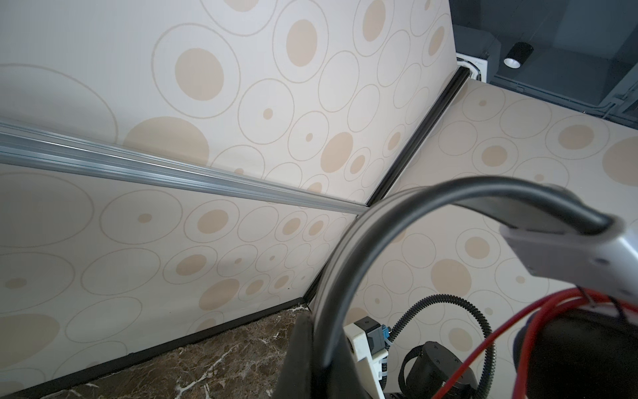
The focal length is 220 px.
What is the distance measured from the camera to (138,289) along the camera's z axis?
42.1 centimetres

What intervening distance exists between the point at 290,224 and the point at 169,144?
0.352 meters

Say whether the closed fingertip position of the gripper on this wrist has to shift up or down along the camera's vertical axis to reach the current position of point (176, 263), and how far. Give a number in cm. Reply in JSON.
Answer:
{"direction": "down", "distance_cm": 6.8}

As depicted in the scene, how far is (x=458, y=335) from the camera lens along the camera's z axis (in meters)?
0.640

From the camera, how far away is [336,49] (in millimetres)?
390

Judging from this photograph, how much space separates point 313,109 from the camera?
1.420ft

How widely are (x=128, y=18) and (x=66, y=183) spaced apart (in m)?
0.193

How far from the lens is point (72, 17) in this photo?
0.203 metres

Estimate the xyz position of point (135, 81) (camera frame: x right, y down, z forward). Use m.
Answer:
(-0.207, -0.125, 0.254)

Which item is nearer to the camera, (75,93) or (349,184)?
(75,93)

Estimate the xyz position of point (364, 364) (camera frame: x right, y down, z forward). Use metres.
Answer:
(0.059, 0.190, 0.274)

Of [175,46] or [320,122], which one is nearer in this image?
[175,46]

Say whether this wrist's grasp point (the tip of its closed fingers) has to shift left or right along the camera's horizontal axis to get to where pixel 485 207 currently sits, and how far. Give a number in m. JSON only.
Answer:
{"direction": "right", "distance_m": 0.072}

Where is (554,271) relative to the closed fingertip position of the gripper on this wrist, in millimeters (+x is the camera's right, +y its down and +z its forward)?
(108, -21, 6)

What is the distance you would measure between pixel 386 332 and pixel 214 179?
0.323 metres

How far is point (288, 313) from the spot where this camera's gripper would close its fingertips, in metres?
0.786

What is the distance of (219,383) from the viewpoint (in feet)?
1.683

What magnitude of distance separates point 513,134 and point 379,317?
66.2cm

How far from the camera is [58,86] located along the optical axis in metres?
0.222

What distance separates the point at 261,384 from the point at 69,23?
0.689 meters

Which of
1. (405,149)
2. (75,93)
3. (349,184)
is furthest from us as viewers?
(405,149)

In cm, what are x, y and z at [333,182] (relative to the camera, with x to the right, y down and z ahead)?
(4.6, -4.3, 61.6)

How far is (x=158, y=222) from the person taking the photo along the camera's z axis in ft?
1.217

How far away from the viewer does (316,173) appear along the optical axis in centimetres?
54.8

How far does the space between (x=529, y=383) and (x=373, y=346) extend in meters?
0.183

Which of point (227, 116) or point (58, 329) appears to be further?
point (58, 329)

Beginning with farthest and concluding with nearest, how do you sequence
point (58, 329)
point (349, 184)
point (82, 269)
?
point (349, 184), point (58, 329), point (82, 269)
